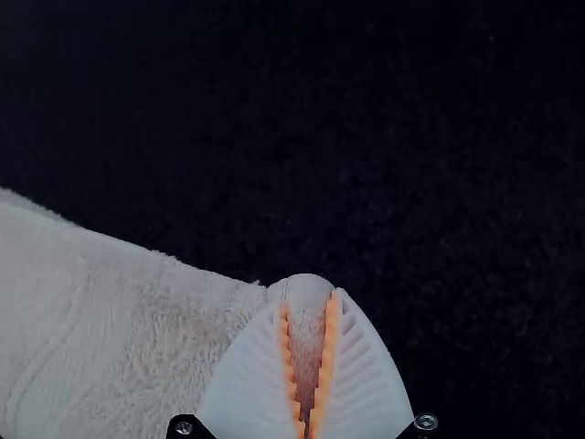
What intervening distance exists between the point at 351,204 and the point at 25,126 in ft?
0.600

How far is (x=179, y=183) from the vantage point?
0.189 metres

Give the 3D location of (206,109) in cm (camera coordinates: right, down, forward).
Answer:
(-3.9, -5.0, 20.3)

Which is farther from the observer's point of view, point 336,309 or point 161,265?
point 161,265

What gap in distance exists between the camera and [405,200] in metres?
0.167

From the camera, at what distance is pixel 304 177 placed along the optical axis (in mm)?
178

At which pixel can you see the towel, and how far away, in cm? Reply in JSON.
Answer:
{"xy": [138, 330], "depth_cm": 11.9}

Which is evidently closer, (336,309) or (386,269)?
(336,309)

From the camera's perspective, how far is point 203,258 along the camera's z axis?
0.173 meters

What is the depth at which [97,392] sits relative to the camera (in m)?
0.112

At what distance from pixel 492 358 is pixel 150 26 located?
0.226 meters

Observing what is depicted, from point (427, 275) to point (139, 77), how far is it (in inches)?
6.35

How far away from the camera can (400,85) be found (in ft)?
0.616

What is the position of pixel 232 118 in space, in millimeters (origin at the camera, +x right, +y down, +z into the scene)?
(-27, -44, 198)

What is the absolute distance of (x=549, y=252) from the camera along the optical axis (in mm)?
148

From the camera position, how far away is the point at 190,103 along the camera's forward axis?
0.676 ft

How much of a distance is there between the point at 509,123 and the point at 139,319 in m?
0.144

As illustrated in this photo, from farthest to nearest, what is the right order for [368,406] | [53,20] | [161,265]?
[53,20] → [161,265] → [368,406]
